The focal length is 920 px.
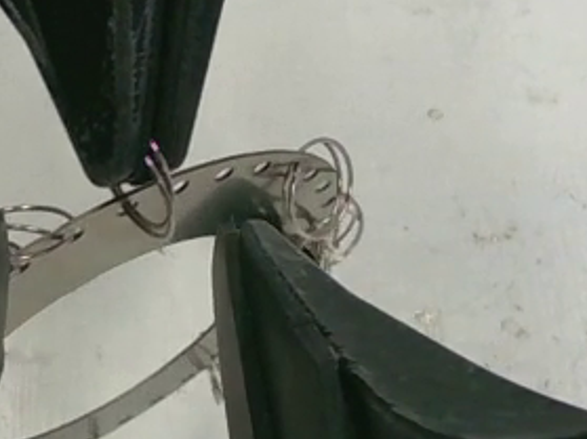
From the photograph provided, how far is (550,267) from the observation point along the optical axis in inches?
15.70

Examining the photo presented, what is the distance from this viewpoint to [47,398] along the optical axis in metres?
0.352

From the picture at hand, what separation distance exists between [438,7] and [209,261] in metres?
0.171

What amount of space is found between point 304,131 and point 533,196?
100mm

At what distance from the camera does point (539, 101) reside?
432 millimetres

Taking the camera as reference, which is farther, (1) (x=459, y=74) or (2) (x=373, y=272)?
(1) (x=459, y=74)

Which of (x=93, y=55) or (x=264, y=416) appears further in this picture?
(x=93, y=55)

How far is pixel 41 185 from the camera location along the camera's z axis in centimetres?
38.6

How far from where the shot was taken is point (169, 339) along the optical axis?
36.6 cm

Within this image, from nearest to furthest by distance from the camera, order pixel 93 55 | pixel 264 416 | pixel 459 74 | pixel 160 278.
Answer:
pixel 264 416, pixel 93 55, pixel 160 278, pixel 459 74

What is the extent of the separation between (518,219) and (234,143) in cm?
12.3

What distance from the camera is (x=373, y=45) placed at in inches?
17.17

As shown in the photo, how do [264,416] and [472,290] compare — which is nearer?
[264,416]

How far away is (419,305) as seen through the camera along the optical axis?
385 millimetres

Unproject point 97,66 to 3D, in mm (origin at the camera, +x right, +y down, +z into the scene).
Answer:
(-31, -24, 139)

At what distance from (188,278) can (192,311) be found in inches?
0.58

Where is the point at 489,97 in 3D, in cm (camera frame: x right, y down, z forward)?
(8.6, -5.6, 43.0)

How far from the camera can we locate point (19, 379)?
35.3 cm

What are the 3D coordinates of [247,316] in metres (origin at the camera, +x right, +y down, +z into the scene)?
(-0.006, 0.012, 0.117)

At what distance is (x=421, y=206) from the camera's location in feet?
1.324

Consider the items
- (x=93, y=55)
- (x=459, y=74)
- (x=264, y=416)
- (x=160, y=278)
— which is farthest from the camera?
(x=459, y=74)

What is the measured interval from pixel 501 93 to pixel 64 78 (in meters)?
0.317

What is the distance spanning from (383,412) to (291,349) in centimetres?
2.1
